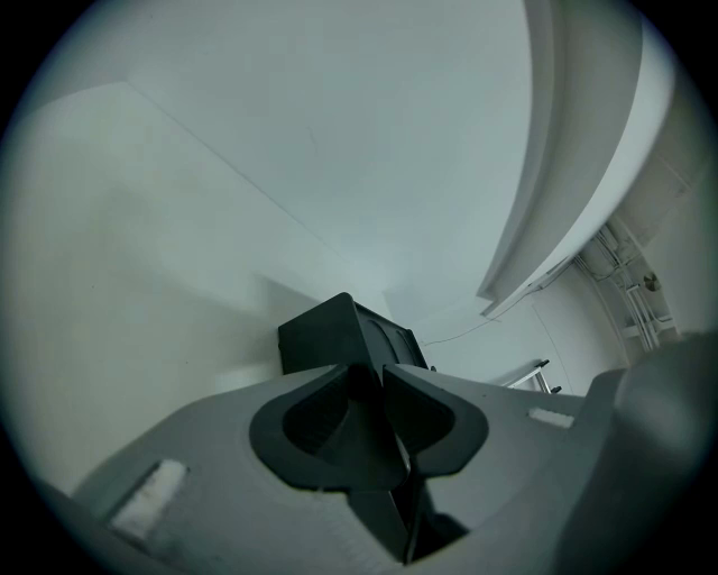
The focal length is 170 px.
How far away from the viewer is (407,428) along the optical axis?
7.0 centimetres

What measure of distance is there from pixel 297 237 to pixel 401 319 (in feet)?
3.228

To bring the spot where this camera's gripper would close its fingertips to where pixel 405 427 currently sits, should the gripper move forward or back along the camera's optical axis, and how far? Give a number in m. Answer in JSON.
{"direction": "back", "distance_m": 0.038}

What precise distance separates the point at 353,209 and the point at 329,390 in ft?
0.937

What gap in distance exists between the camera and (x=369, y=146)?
20.2 cm

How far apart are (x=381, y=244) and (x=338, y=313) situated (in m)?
0.308

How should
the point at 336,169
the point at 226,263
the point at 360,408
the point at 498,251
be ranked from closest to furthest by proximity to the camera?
the point at 360,408, the point at 226,263, the point at 336,169, the point at 498,251

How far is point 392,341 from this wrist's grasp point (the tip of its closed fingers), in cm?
8.4

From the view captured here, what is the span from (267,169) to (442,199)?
0.337 metres

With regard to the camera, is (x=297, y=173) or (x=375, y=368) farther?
(x=297, y=173)

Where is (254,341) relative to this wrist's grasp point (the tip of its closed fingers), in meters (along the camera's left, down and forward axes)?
(0.090, -0.010, 0.004)

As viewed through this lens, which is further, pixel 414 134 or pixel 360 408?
pixel 414 134

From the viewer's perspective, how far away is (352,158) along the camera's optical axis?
0.212 metres

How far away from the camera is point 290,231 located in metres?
0.236

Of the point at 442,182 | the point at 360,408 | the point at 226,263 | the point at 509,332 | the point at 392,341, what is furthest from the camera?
the point at 509,332

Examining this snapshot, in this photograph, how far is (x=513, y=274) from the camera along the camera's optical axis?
80.8 centimetres

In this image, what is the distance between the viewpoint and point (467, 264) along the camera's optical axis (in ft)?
2.223

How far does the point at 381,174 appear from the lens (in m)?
0.246

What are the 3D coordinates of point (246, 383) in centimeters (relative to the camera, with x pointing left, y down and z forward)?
(7.7, 6.7, 9.2)

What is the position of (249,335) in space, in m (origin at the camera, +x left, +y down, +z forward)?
(0.085, 0.039, 0.114)

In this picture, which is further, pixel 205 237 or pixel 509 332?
pixel 509 332

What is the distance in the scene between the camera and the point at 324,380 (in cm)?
8.1

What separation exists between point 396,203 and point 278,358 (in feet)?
1.037

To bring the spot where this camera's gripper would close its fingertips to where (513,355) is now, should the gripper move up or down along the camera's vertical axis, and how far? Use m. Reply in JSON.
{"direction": "down", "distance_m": 0.763}

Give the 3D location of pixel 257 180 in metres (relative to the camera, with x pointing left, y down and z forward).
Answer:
(0.142, -0.144, 0.190)

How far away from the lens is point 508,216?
0.452m

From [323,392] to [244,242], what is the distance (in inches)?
6.09
